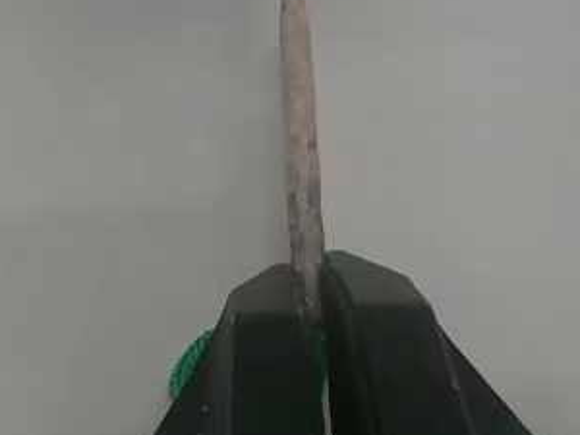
Is distance camera to the surface at x=350, y=302 smaller than 30 millimeters?
Answer:
No.
What's the as-the-crow-flies distance from the surface at x=273, y=173 to the surface at x=72, y=145 in mm? Digits only.
Answer:
32
Not the pixel distance, the real one: how far is the surface at x=343, y=248 from the surface at x=350, y=302 in mm? Digits only.
Answer:
27
Looking at this photo, what's the depth of the surface at x=72, y=145 in mm? Digits only.
Answer:
117
